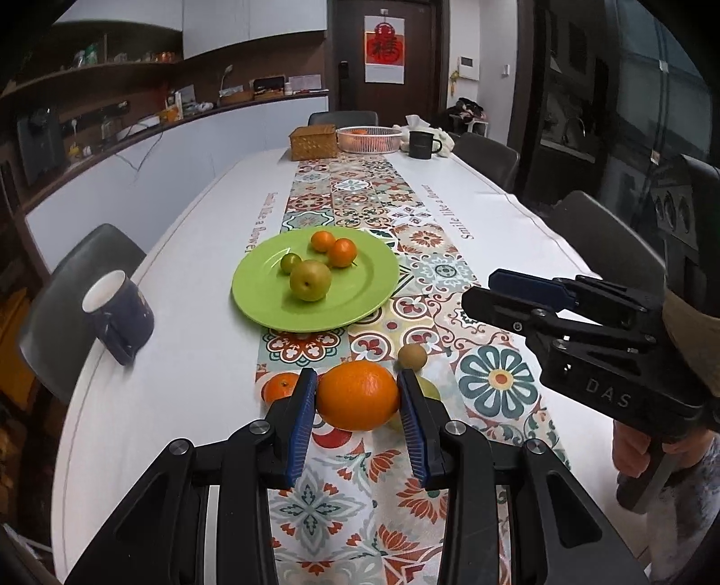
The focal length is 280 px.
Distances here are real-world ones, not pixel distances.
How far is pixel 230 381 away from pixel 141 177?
1242 millimetres

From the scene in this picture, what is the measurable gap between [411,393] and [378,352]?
0.609 ft

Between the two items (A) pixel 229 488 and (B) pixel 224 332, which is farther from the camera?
(B) pixel 224 332

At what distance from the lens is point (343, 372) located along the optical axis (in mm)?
109

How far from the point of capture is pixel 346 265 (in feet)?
1.200

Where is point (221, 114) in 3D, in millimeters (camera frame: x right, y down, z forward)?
(-945, -1335, 1415)

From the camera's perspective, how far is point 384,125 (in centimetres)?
204.2

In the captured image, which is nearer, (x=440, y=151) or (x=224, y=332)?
(x=224, y=332)

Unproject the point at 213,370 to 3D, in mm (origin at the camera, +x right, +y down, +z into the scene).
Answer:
(-155, 69, 264)

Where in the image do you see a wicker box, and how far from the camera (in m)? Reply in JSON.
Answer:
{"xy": [314, 141], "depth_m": 0.797}

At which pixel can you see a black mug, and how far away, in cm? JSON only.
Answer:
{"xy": [422, 143], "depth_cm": 81.2}

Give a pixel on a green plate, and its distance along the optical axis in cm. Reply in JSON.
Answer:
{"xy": [360, 296], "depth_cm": 32.6}

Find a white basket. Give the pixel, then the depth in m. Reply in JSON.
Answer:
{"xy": [369, 139], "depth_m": 0.842}

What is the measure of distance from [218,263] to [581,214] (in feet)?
2.408

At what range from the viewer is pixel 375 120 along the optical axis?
1183 mm

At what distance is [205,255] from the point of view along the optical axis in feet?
1.397

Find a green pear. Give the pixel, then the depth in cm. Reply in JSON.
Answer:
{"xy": [309, 279], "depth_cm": 30.2}

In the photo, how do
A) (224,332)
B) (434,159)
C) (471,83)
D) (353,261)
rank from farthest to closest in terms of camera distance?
1. (471,83)
2. (434,159)
3. (353,261)
4. (224,332)

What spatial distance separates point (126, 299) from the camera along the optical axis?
0.246m

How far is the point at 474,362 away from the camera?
27.0 cm

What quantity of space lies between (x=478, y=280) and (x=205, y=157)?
1.914 m

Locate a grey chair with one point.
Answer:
[67,287]

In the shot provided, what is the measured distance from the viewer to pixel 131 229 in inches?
33.61
